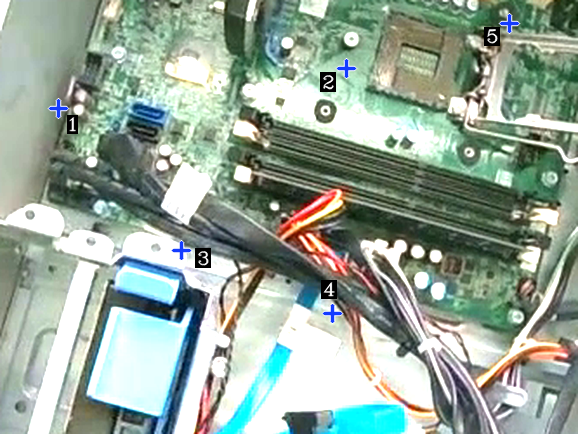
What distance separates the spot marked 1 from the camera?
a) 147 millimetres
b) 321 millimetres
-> b
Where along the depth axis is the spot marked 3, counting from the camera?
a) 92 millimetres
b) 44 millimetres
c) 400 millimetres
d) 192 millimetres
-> d
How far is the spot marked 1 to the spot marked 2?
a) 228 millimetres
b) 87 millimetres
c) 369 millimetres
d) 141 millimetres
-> d
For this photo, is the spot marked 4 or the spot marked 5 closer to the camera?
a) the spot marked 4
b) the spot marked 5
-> a
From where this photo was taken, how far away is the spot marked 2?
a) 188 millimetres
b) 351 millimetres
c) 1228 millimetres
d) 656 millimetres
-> b
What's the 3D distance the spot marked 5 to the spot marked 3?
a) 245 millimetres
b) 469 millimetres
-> a
